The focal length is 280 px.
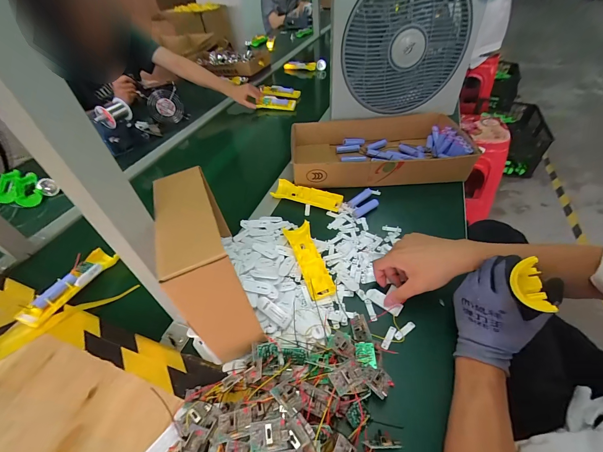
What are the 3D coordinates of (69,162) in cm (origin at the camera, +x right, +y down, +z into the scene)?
(-19.3, -5.3, 23.0)

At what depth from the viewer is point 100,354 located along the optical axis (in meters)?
0.403

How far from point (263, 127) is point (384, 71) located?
0.572 meters

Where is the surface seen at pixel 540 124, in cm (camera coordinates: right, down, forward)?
(136.9, -58.0, 157.8)

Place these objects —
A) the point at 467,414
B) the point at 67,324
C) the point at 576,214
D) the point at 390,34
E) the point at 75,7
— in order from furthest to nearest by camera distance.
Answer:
the point at 576,214
the point at 75,7
the point at 390,34
the point at 67,324
the point at 467,414

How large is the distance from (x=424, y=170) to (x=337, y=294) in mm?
356

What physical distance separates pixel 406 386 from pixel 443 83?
71.3cm

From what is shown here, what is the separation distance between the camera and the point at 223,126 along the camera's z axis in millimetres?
1167

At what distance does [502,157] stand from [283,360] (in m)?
1.299

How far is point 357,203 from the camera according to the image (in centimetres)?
60.6

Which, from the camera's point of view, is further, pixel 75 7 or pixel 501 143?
pixel 501 143

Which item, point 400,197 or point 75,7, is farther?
point 75,7

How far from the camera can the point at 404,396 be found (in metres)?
0.352

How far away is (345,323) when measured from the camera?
1.382 ft

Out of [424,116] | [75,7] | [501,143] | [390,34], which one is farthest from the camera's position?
[501,143]

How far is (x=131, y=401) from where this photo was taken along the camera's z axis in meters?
0.355

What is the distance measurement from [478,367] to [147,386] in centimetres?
41.9

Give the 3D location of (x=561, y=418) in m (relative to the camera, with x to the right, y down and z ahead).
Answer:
(0.344, 0.255, 0.365)

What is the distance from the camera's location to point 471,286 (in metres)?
0.357

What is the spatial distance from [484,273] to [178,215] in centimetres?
38.1

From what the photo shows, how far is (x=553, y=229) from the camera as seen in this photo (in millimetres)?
1358

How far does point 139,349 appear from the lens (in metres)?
0.407

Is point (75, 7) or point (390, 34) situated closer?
point (390, 34)
